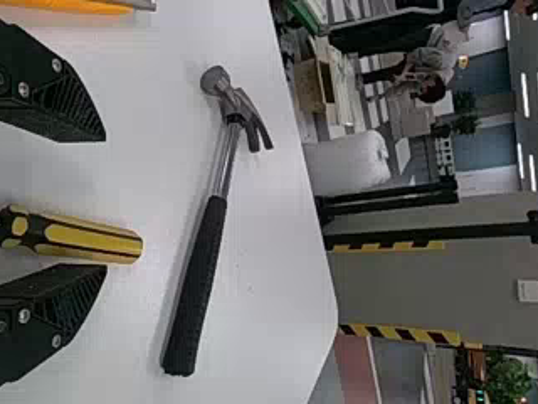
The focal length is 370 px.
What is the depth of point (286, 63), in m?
2.523
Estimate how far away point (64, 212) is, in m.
0.204
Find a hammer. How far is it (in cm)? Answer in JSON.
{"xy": [241, 115], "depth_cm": 33.5}
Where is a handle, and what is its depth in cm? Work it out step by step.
Position in the image: (182, 350)
Endpoints: (176, 374), (215, 196)
Size in pixels = √((215 - 176)² + (374 - 196)²) = 182 px
Real size ≈ 13.2 cm
Depth = focal length × real size / size in pixels = 370 × 13.2 / 182 = 26.8 cm
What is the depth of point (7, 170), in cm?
18.1
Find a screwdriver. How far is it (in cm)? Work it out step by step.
Position in the image: (61, 236)
Endpoints: (28, 248), (34, 212)
Size in pixels = √((34 - 28)² + (248 - 212)²) = 36 px
Real size ≈ 1.8 cm
Depth = focal length × real size / size in pixels = 370 × 1.8 / 36 = 18.5 cm
